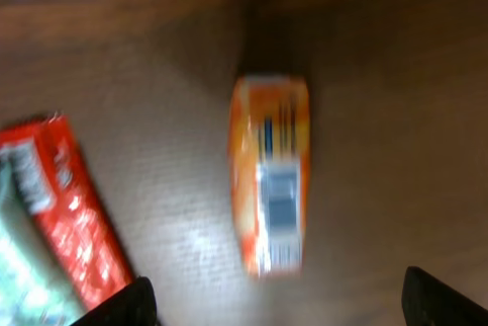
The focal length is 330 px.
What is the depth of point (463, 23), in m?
0.155
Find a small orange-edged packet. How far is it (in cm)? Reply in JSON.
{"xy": [270, 102], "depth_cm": 11.0}
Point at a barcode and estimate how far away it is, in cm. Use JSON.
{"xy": [21, 155], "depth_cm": 15.5}
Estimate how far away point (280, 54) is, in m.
0.153
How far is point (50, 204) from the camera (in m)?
0.160
